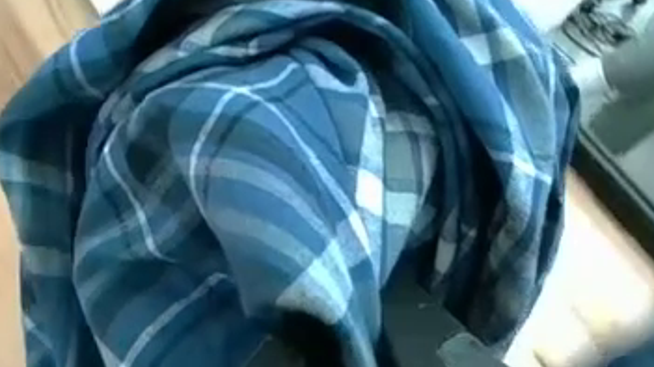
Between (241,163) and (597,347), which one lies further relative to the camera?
(597,347)

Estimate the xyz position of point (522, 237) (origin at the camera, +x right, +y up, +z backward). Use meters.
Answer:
(0.033, -0.009, -0.108)

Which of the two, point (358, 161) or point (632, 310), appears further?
point (632, 310)

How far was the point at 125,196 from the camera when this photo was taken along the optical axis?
100mm

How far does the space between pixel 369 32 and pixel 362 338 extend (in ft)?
0.179

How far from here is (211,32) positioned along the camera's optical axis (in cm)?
10.3

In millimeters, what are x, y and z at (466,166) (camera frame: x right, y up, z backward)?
(24, 3, -107)

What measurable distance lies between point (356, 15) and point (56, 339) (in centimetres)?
8.6

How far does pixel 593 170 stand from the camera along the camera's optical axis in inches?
17.78

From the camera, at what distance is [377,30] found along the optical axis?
10.3 centimetres

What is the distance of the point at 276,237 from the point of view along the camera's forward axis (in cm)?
7.9

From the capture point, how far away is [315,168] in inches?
3.40

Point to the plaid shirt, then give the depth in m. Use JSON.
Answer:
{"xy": [377, 287], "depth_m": 0.085}

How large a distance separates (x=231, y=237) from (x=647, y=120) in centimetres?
172.3

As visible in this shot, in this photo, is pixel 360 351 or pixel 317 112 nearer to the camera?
pixel 360 351

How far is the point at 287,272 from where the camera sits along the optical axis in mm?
76

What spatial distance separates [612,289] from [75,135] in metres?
0.368

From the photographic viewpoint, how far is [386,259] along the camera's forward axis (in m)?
0.094
